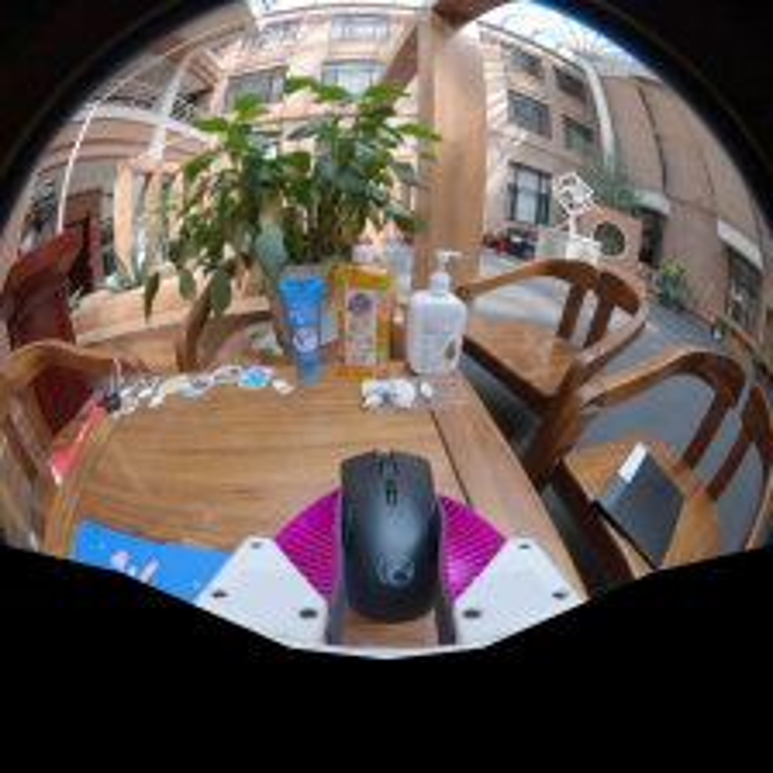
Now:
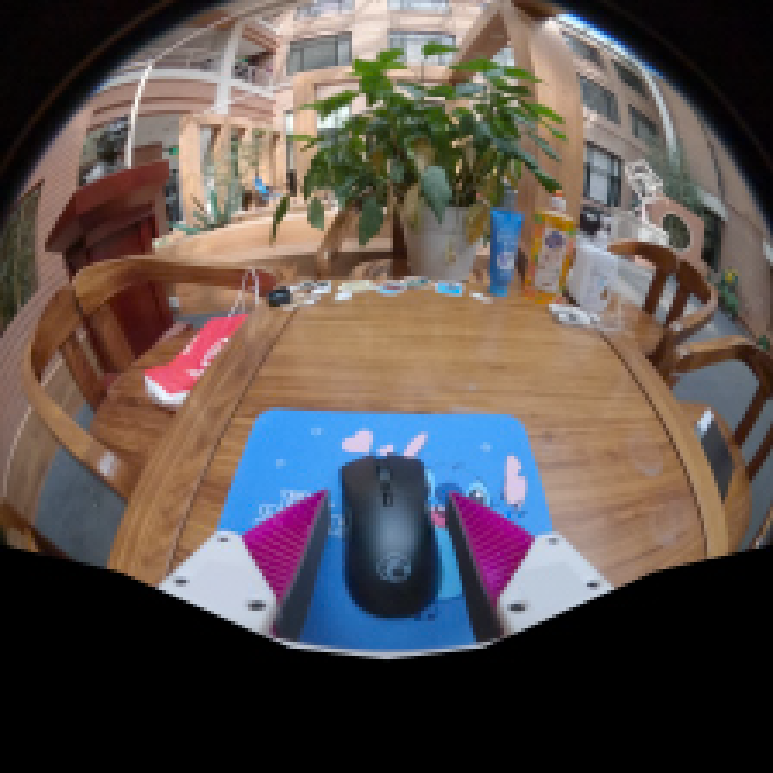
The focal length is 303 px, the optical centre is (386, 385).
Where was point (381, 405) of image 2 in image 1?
[138, 529]
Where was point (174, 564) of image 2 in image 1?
out of view
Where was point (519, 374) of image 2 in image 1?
[267, 498]
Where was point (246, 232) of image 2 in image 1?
hidden
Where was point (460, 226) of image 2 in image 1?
hidden
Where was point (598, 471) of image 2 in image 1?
hidden
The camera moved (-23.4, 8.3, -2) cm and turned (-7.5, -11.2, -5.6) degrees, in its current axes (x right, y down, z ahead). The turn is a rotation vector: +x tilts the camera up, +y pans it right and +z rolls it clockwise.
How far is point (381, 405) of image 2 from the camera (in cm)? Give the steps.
Same point in image 1: (138, 529)
Lens distortion: too large to triangulate
Depth ≈ 29.8 cm
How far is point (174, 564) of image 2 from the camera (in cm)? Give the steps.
Same point in image 1: out of view, so can't triangulate
Depth ≈ 15.7 cm
